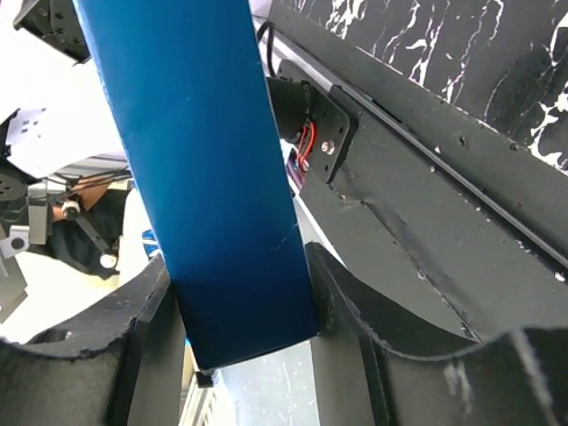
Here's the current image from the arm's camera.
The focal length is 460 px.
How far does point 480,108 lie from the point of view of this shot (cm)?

29.2

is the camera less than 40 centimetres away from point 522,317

yes

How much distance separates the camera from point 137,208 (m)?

0.795

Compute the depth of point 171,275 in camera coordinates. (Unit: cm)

10.8

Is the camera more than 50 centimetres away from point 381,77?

no

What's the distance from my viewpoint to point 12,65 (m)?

0.349

